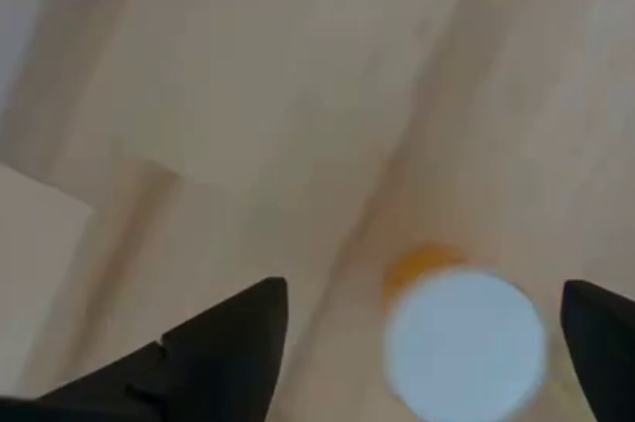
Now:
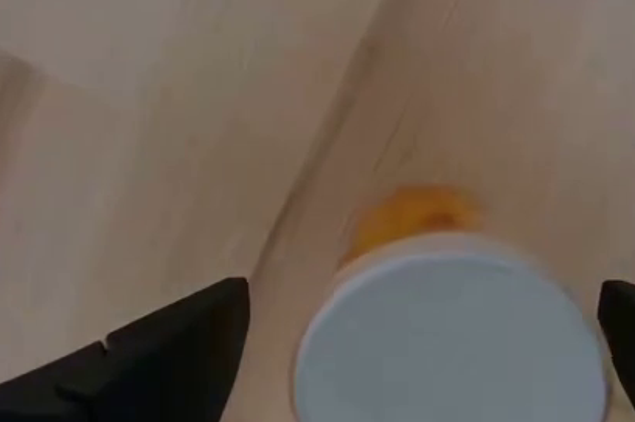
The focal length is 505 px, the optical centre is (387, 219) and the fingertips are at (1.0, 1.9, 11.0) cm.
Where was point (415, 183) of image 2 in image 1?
[425, 244]
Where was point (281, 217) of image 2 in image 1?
[338, 269]
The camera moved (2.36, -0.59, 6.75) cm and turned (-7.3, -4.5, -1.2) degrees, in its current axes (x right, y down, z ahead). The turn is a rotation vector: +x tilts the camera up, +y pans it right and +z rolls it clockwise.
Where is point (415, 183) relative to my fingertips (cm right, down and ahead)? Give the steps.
Match in image 1: (425, 244)
Lens distortion: small
Without the rotation = (425, 244) rotated by (7.3, 4.5, 1.2) degrees = (465, 181)
Shift in x = 465 - 415 = 50 px
Pixels from centre = 465 - 387 = 78 px
Depth = (focal length * move right - pixels from centre * move ahead) / shift = (505 * 2.36 - 78 * 6.75) / 50 = (1191.8 - 526.5) / 50 = 665.3 / 50 = 13.3 cm
Right of the camera = (x - centre x) * depth / focal length = (415 - 387) * 13.3 / 505 = 0.7 cm
Down from the camera = (y - centre y) * depth / focal length = (183 - 219) * 13.3 / 505 = -0.9 cm
From the fingertips = (right, down, depth) - fingertips = (0.7, -0.9, 13.3) - (1.0, 1.9, 11.0) = (-0.3, -2.8, 2.3) cm
Would closing now pinch that exact spot? no
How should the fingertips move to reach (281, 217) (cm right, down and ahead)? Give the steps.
Match in image 1: (338, 269)
Lens distortion: small
Without the rotation = (338, 269) rotated by (7.3, 4.5, 1.2) degrees = (378, 204)
Shift in x = 378 - 281 = 97 px
Pixels from centre = 378 - 387 = -9 px
Depth = (focal length * move right - pixels from centre * move ahead) / shift = (505 * 2.36 - (-9) * 6.75) / 97 = (1191.8 - (-60.75)) / 97 = 1252.55 / 97 = 12.9 cm
Right of the camera = (x - centre x) * depth / focal length = (281 - 387) * 12.9 / 505 = -2.7 cm
Down from the camera = (y - centre y) * depth / focal length = (217 - 219) * 12.9 / 505 = -0.1 cm
From the fingertips = (right, down, depth) - fingertips = (-2.7, -0.1, 12.9) - (1.0, 1.9, 11.0) = (-3.7, -2.0, 1.9) cm
Would closing now pinch that exact spot? no
